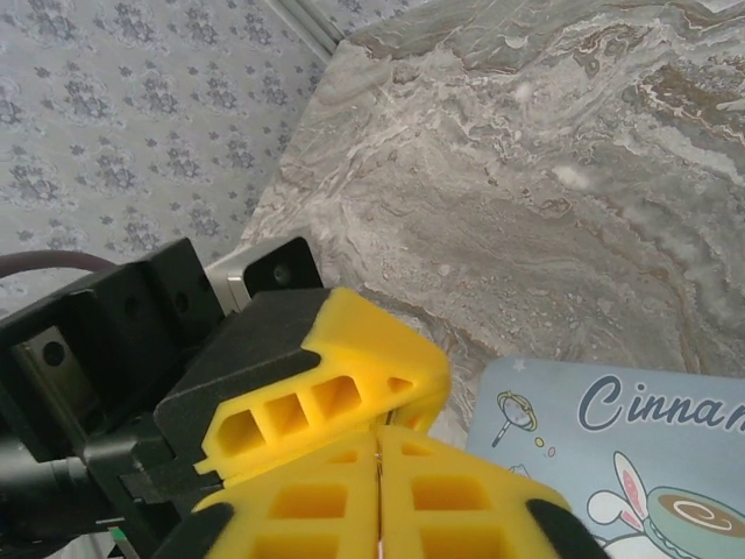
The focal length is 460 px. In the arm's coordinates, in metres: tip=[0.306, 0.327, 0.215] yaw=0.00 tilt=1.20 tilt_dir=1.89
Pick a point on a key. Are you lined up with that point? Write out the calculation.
Key: at (377, 496)
Spot straight below the gripper: (635, 535)
Offset right in the picture ≈ 0.014 m, after correcting for the viewing angle (in raw pixels, the point is left of the landing spot)
Offset up in the picture ≈ -0.013 m, after correcting for the viewing angle (in raw pixels, the point is above the landing spot)
Picture right, in the arm's axes = (cos(yaw), sin(yaw)) = (cos(0.00), sin(0.00)) = (1.000, 0.000)
Picture up, in the arm's axes = (-sin(yaw), cos(yaw)) = (0.000, 1.000)
Move = offset right × picture right + offset up × picture up = 0.014 × (1.000, 0.000) + (-0.013) × (0.000, 1.000) = (0.014, -0.013) m
New position = tip + move = (0.306, 0.327) + (0.014, -0.013) = (0.320, 0.314) m
Distance to move = √(0.014² + (-0.013)²) = 0.019 m
Lined up (within 0.02 m)? 0.019 < 0.02, so yes
